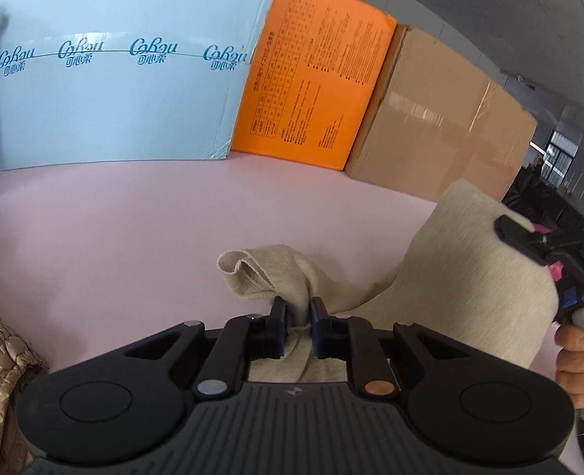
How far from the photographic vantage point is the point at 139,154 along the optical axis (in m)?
0.315

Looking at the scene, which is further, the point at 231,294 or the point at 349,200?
the point at 349,200

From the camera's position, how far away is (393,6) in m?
2.900

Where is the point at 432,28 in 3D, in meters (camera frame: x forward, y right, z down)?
(3.154, 2.187, -3.266)

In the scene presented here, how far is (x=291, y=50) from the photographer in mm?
349

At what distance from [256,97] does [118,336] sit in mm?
367

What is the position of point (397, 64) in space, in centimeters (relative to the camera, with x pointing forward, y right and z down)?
(34.5, 15.6, -25.7)

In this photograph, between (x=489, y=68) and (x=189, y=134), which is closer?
(x=189, y=134)

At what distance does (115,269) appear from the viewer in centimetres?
18.1

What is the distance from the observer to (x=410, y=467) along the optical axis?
3.4 cm

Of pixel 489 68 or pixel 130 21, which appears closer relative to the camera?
pixel 130 21

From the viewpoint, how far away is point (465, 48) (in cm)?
340.2

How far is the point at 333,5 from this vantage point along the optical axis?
0.310 meters

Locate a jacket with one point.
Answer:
(8, 353)

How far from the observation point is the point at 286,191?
361 mm

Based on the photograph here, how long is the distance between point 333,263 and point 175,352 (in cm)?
20.7

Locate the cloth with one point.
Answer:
(466, 276)

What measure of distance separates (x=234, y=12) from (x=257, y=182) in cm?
22.2

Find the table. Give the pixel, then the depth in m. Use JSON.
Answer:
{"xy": [123, 224], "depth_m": 0.221}

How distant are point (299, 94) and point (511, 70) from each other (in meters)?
5.892
